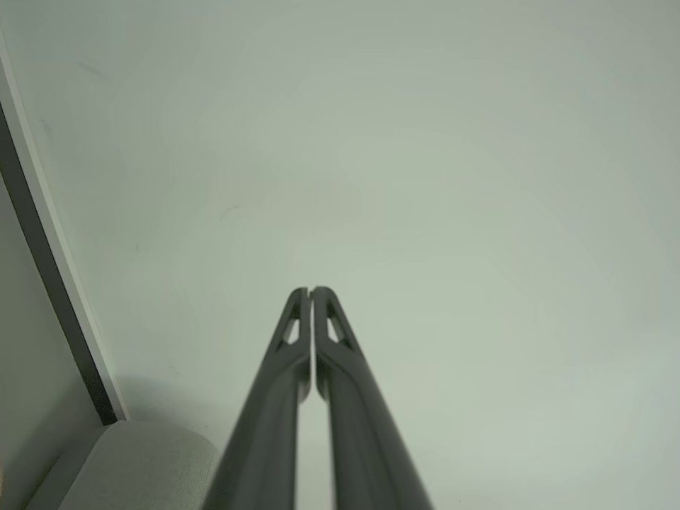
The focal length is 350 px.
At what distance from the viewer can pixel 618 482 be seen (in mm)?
987

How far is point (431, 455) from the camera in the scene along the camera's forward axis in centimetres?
89.0

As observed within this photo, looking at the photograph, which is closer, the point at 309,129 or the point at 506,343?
the point at 309,129

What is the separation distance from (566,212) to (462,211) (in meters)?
0.17

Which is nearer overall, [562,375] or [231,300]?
[231,300]

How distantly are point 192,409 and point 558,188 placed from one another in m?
0.86

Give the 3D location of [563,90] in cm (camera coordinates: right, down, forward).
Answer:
(32.0, -23.7, 53.2)

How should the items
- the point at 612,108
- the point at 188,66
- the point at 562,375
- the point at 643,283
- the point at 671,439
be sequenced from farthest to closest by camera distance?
the point at 671,439 > the point at 562,375 > the point at 643,283 > the point at 612,108 > the point at 188,66

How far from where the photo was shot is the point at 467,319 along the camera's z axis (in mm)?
704

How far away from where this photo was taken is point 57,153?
503 millimetres

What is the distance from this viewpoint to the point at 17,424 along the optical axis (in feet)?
1.69

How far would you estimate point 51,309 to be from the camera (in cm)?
61.1

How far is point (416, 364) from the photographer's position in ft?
2.46

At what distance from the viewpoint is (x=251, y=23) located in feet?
1.51

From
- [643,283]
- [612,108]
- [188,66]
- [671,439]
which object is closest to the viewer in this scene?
[188,66]

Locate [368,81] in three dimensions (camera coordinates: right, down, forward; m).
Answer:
(0.040, -0.247, 0.506)

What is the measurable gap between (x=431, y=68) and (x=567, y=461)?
1033 mm

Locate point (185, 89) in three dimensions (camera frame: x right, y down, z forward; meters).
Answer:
(-0.223, -0.240, 0.485)

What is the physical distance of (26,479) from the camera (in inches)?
20.72

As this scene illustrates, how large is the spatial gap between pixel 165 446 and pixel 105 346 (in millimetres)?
250

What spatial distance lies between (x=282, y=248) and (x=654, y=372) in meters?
0.86

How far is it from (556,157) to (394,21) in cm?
32.3
